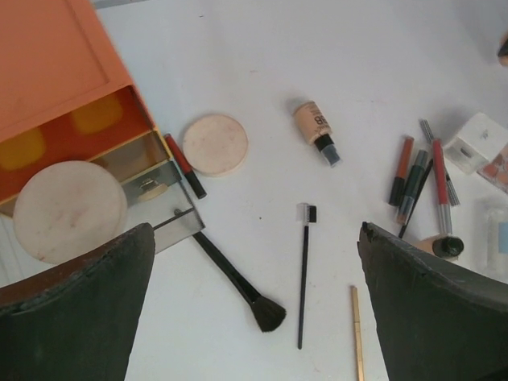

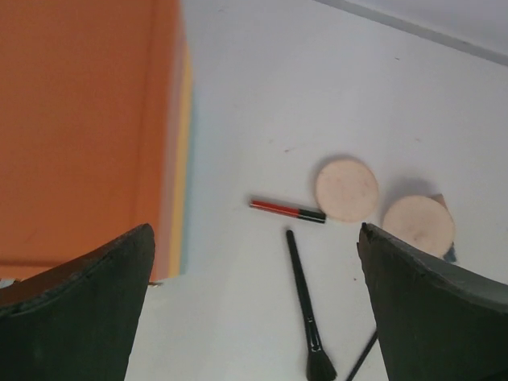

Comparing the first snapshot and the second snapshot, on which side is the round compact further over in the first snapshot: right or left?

Left

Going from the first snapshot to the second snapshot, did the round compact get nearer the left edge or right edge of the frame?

Right edge

